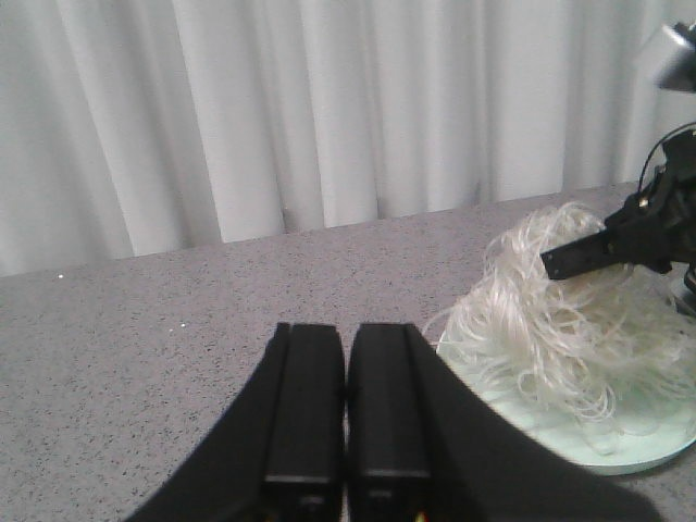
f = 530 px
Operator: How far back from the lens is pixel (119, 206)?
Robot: 70.0 cm from the camera.
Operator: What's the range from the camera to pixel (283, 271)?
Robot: Depth: 59.9 cm.
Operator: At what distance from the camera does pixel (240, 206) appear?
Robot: I'd estimate 67.2 cm.
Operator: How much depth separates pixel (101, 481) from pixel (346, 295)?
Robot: 17.4 cm, approximately.
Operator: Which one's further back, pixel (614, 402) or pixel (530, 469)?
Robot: That's pixel (614, 402).
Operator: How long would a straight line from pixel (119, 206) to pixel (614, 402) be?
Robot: 60.7 cm
